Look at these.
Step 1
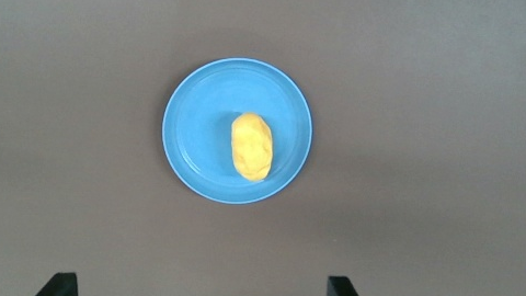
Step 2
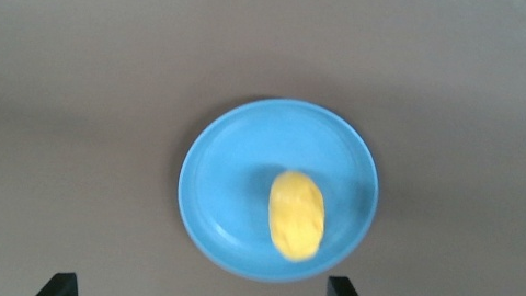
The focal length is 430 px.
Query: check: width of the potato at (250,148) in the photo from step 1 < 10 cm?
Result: Yes.
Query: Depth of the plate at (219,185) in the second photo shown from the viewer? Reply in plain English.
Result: The depth of the plate at (219,185) in the second photo shown is 43.5 cm.
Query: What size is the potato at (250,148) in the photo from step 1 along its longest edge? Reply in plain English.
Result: Along its longest axis, the potato at (250,148) in the photo from step 1 measures 8.9 cm.
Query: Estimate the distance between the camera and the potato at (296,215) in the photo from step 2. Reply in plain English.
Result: From where the picture was taken, the potato at (296,215) in the photo from step 2 is about 38.9 cm away.
